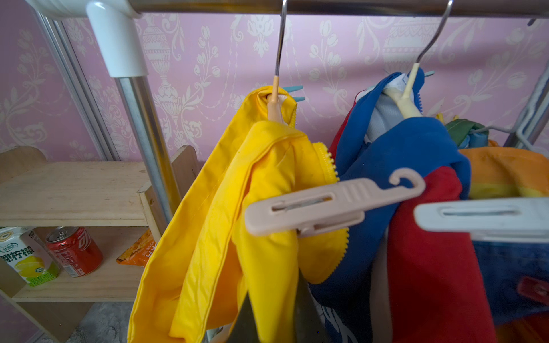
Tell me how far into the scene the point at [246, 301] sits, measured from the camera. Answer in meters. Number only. 0.069
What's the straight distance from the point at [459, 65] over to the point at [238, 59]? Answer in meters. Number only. 0.412
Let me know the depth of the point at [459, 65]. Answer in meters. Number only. 0.322
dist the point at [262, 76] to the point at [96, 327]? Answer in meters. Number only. 0.807
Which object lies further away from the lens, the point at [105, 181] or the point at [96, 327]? point at [96, 327]
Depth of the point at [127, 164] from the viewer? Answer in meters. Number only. 0.472
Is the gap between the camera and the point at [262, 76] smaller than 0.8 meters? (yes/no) yes
